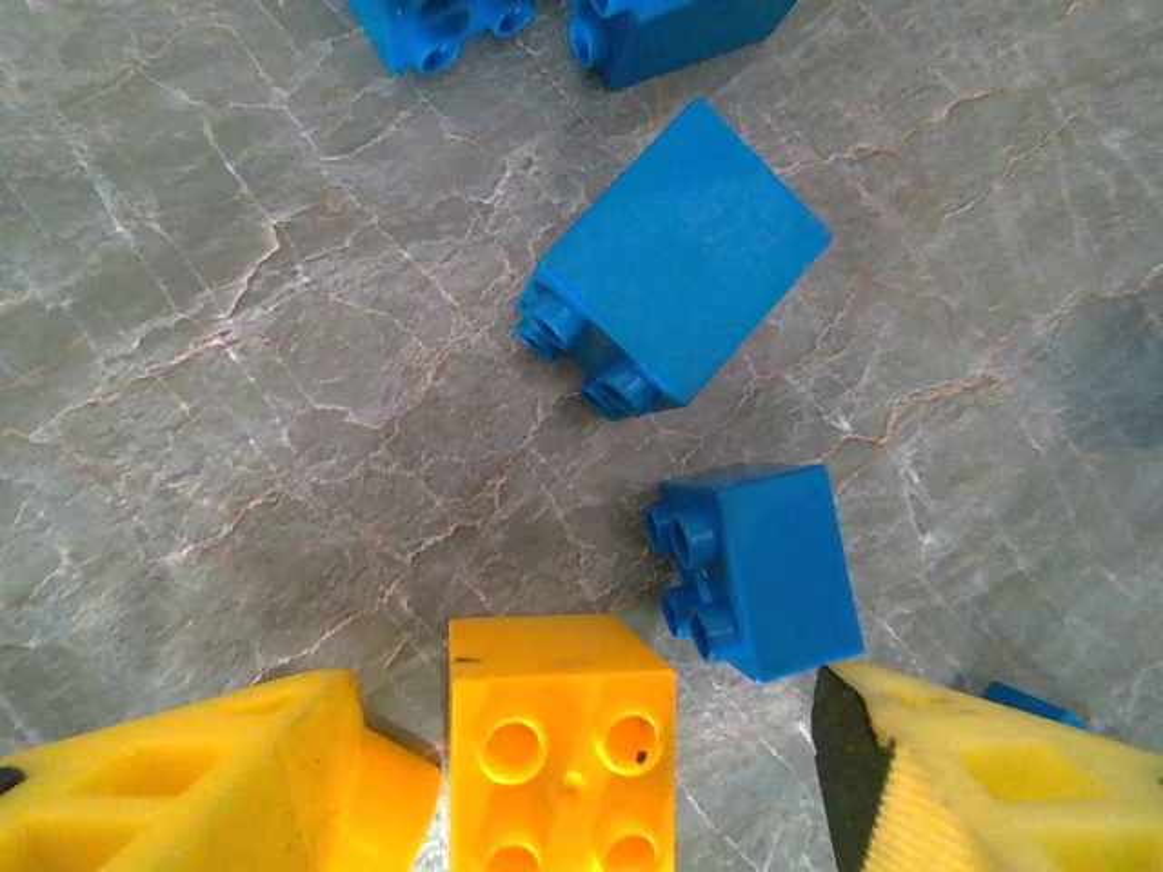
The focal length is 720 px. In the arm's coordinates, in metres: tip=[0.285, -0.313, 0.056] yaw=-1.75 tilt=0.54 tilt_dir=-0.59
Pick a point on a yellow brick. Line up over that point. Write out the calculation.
Yellow brick: at (560, 736)
Where the gripper would land: (574, 692)
Offset right in the image ~ -0.002 m
Offset up in the image ~ -0.005 m
Image right, in the arm's axes = (cos(yaw), sin(yaw)) = (cos(-1.75), sin(-1.75)) = (-0.178, -0.984)
Image up, in the arm's axes = (-sin(yaw), cos(yaw)) = (0.984, -0.178)
Move = offset right * image right + offset up * image up = -0.002 * (-0.178, -0.984) + (-0.005) * (0.984, -0.178) = (-0.005, 0.003) m
Goal = tip + move = (0.285, -0.313) + (-0.005, 0.003) = (0.280, -0.310) m
Length of the move = sqrt((-0.005)**2 + 0.003**2) = 0.006 m
Lined up before the move (within 0.02 m)? 0.006 < 0.02, so yes
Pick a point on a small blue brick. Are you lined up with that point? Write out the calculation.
Small blue brick: at (762, 569)
Where the gripper would land: (574, 692)
Offset right in the image ~ 0.032 m
Offset up in the image ~ 0.015 m
Image right, in the arm's axes = (cos(yaw), sin(yaw)) = (cos(-1.75), sin(-1.75)) = (-0.178, -0.984)
Image up, in the arm's axes = (-sin(yaw), cos(yaw)) = (0.984, -0.178)
Move = offset right * image right + offset up * image up = 0.032 * (-0.178, -0.984) + 0.015 * (0.984, -0.178) = (0.009, -0.034) m
Goal = tip + move = (0.285, -0.313) + (0.009, -0.034) = (0.294, -0.347) m
Length of the move = sqrt(0.009**2 + (-0.034)**2) = 0.035 m
Lined up (within 0.02 m)? 0.035 >= 0.02, so no
